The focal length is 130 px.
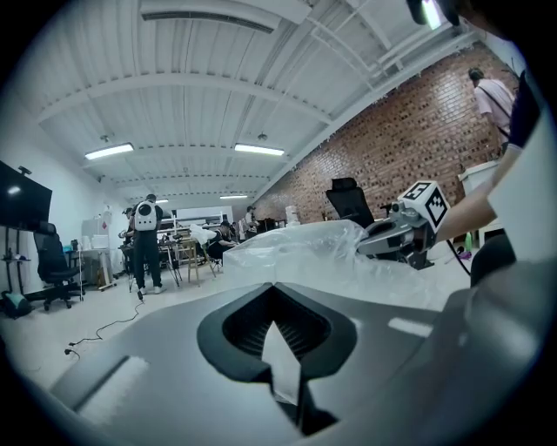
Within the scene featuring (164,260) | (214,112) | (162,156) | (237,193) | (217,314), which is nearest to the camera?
(217,314)

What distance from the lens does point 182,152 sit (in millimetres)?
2442

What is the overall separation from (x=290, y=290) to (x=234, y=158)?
3963mm

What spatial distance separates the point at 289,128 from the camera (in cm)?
264.3

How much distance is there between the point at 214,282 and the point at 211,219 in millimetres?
3751

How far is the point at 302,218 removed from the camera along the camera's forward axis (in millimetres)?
3539

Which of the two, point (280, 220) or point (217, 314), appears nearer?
point (217, 314)

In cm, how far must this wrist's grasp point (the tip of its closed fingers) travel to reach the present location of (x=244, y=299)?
4.7

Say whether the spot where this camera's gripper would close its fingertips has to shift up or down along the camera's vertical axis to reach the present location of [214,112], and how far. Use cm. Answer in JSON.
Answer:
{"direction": "up", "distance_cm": 206.7}

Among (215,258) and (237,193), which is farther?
(237,193)

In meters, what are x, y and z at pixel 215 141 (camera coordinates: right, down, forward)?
(-1.393, -1.872, 2.628)

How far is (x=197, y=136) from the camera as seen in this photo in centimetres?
232.0

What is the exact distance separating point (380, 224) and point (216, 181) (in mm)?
4854

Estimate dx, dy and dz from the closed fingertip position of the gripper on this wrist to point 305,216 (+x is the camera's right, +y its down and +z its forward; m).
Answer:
(0.782, -0.197, 3.328)

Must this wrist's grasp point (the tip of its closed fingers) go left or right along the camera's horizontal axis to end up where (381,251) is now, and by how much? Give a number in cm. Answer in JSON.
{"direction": "right", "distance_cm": 16.7}

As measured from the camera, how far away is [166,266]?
11.866ft

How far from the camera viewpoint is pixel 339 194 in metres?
1.43

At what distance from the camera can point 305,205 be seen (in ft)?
11.08

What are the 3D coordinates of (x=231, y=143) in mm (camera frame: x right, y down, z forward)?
(-1051, -1907, 2826)

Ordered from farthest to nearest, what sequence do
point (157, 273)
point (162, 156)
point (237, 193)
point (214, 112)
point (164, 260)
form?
point (237, 193)
point (164, 260)
point (162, 156)
point (214, 112)
point (157, 273)

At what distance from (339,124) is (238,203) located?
466.3 cm

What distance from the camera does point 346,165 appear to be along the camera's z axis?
7.365ft

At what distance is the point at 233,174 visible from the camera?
432.4 centimetres

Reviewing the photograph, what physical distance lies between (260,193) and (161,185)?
3.79 meters

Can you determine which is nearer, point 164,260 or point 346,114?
point 346,114

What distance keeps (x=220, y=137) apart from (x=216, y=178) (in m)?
1.84

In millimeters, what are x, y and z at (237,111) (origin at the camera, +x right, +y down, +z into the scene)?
(-712, -2073, 1974)
